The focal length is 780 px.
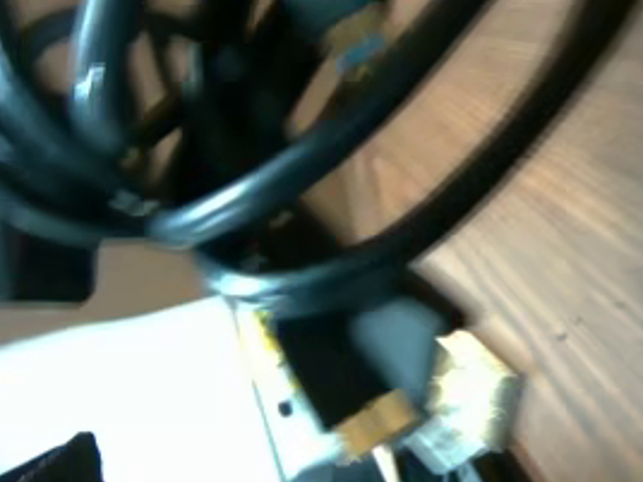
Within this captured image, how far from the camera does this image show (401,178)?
1.880ft

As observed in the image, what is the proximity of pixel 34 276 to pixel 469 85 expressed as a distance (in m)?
0.223

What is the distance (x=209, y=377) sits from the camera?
2.591 metres

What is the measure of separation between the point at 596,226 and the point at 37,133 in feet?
0.630

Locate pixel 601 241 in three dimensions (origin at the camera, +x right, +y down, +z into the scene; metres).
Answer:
(0.100, 0.000, 0.267)

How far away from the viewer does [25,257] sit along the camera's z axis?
0.657ft

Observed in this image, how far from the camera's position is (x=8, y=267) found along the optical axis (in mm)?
195

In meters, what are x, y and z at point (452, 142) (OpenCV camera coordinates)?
(0.072, -0.054, 0.418)

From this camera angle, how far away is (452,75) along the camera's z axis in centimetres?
38.5

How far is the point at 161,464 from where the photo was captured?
2.570m

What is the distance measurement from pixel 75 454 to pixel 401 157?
47.0 cm

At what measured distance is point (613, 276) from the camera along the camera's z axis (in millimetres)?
263

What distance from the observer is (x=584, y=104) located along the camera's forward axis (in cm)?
25.0

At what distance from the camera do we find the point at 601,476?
333mm

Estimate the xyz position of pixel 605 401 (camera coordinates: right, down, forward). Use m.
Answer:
(0.115, 0.066, 0.303)
